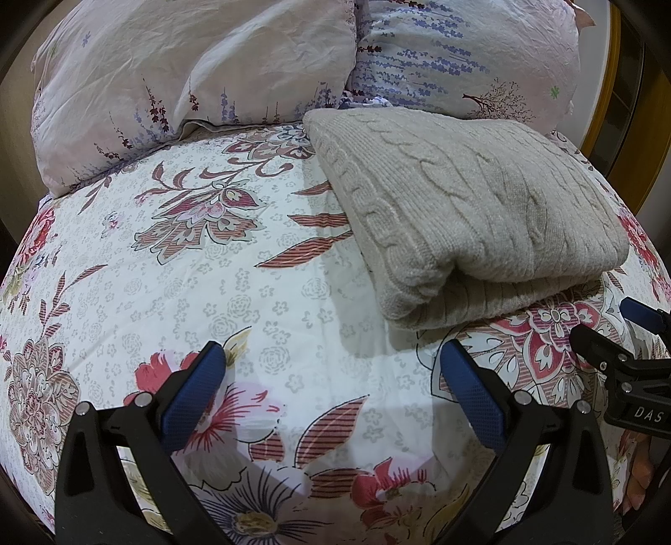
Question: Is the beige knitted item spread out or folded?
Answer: It is folded.

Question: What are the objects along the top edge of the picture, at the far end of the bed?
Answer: They are two pillows in pale, flower-printed covers.

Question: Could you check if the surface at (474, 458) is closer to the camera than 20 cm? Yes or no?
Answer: Yes

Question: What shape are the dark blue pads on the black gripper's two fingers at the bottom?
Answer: They are elongated with rounded tips.

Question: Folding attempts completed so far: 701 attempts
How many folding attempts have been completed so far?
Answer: 701 attempts

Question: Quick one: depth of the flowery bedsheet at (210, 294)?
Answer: I'd say 12.3 cm.

